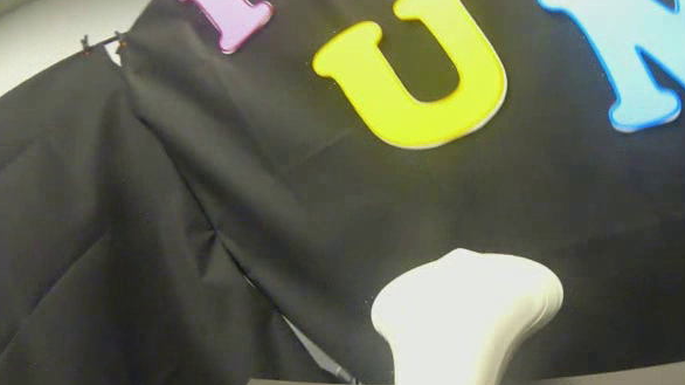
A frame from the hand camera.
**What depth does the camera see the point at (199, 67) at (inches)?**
31.7 inches or so.

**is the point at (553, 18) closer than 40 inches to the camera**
yep

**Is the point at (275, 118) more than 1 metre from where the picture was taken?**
nope

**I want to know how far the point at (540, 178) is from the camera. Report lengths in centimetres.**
Close to 55.5 centimetres.

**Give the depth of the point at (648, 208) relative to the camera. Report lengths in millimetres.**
It's 458 millimetres away.

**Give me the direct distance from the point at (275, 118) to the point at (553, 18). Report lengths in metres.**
Around 0.539 metres.

